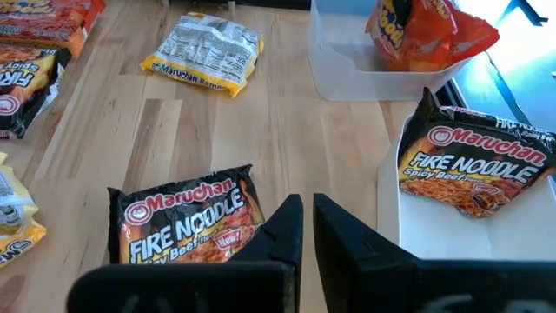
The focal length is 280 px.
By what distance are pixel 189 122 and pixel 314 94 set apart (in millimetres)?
170

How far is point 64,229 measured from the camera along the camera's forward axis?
26.3 centimetres

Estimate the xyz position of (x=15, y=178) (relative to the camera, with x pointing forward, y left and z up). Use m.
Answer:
(0.274, 0.264, -0.022)

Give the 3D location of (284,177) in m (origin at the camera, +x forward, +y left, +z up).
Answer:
(0.320, -0.001, -0.024)

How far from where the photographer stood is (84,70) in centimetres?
36.6

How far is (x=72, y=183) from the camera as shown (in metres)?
0.29

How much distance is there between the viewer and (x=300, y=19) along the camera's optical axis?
1.577ft

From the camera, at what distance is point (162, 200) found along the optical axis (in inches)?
10.20

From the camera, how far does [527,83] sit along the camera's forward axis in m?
1.87

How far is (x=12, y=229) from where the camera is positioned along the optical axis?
23.8cm

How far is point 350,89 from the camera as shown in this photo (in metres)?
0.37

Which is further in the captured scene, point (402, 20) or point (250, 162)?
point (402, 20)

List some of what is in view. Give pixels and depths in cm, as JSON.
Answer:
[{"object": "dark Fire Noodle packet", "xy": [188, 221], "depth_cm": 25.1}]

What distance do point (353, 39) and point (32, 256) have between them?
1.602ft

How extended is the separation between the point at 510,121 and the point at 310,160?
19.2cm

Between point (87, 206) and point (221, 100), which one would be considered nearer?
point (87, 206)

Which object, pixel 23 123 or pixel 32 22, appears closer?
pixel 23 123

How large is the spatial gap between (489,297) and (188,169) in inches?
11.95
